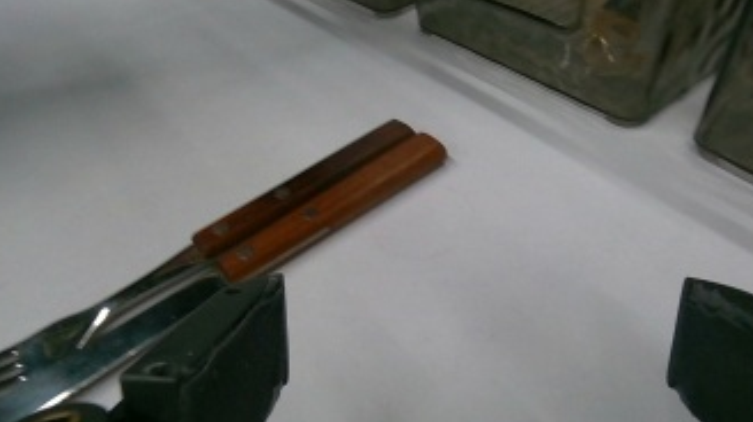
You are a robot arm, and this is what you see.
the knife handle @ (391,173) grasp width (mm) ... 15
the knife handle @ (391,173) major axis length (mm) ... 95
